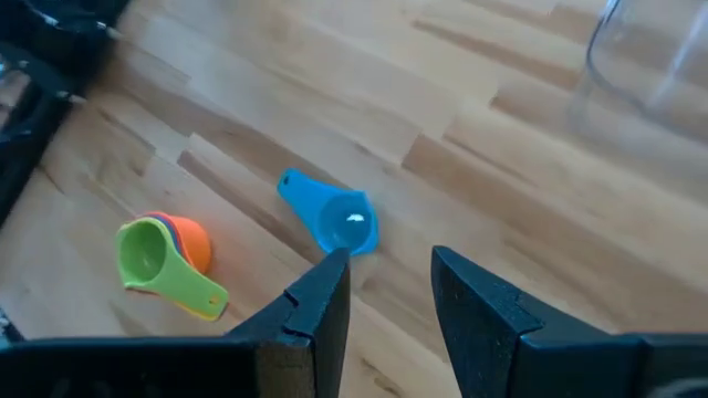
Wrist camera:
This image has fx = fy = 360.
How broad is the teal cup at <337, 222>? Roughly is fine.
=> 2 inches
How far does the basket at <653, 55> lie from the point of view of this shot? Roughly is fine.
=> 12 inches
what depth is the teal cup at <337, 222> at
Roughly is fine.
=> 14 inches
